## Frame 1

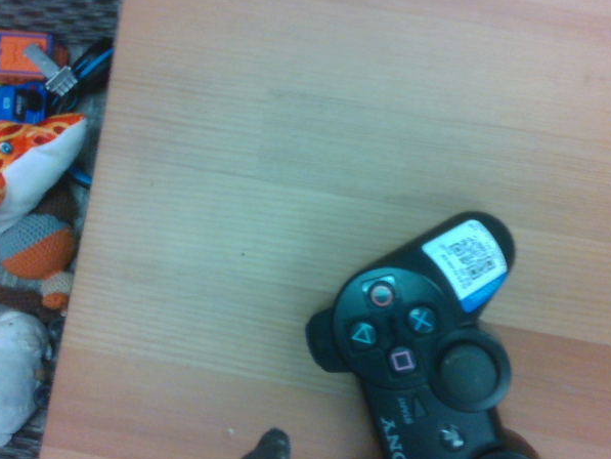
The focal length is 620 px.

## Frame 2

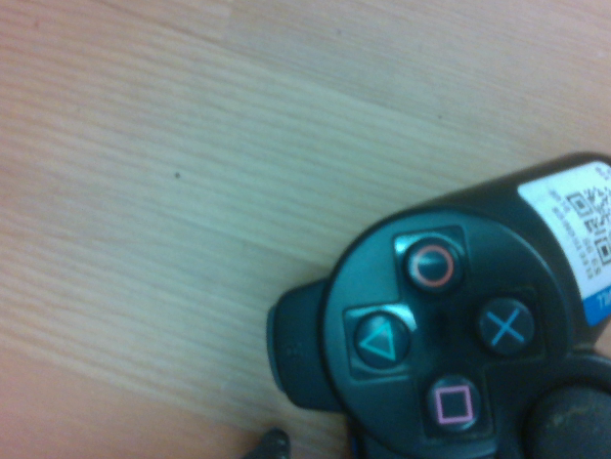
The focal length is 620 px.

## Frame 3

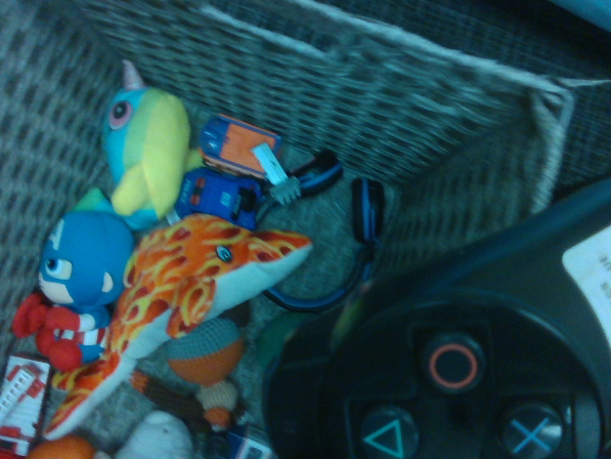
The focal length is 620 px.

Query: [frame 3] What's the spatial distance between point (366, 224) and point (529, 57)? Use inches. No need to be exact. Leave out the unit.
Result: 9
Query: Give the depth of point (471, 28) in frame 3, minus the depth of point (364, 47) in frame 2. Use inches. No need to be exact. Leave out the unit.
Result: 15
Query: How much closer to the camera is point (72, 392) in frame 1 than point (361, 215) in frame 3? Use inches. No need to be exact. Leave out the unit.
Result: 10
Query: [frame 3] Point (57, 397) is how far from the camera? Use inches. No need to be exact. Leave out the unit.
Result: 21
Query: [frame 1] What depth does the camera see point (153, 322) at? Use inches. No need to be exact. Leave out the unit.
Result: 11
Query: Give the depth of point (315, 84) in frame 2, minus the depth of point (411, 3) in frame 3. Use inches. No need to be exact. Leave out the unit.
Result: -15
